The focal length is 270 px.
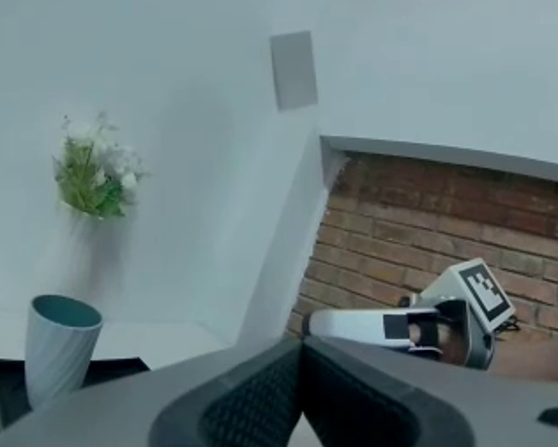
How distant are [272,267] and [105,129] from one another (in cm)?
51.3

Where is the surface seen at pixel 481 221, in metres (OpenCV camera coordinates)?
(0.543, -0.002, 0.604)

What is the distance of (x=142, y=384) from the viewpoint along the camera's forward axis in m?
0.070

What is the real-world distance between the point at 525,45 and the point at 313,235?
0.885 metres

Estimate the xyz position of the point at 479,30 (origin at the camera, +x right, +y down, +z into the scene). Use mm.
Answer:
(604, -594, 573)

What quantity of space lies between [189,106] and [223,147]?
5.50 inches

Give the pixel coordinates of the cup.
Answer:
(62,345)

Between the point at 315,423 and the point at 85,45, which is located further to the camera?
the point at 85,45

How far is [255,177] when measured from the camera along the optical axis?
0.771 m

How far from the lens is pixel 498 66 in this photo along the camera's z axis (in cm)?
52.6

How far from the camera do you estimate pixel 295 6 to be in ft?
2.423

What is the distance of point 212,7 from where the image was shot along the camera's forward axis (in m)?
0.533

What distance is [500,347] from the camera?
1.640ft

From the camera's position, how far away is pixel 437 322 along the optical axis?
188mm

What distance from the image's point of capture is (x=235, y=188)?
74.6 centimetres

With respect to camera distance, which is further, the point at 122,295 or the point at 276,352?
the point at 122,295

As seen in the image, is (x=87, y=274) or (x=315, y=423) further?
(x=87, y=274)

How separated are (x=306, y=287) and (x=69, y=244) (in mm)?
631
